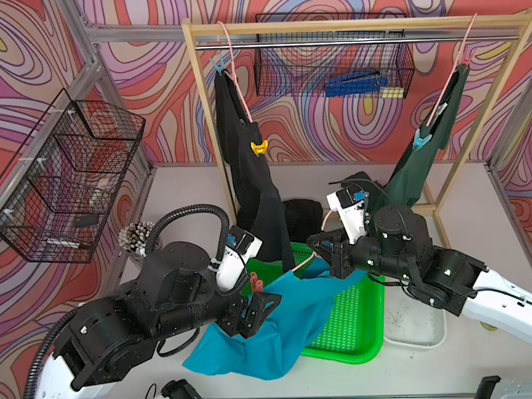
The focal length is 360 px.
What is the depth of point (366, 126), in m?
1.17
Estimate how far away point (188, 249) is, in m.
0.45
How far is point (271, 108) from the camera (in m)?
1.11
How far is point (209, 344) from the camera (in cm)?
60.2
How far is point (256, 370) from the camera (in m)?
0.75
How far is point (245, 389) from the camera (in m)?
0.80
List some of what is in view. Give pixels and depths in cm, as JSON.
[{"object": "pine cone", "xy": [126, 236], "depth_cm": 82.4}, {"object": "dark green t-shirt", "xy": [403, 187], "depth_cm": 67.2}, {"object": "black t-shirt", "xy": [264, 225], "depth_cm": 68.1}, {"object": "white plastic tray", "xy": [410, 321], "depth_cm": 89.3}, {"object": "wooden clothes rack frame", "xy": [191, 28], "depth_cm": 60.6}]
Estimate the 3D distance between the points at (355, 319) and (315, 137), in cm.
58.8
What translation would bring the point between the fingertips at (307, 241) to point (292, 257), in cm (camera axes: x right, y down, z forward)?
-3.2, 3.9, 6.6
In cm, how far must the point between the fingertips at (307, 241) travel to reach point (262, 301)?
19.2
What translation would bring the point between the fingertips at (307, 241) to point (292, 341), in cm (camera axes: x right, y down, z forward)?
-3.1, 22.0, 8.4
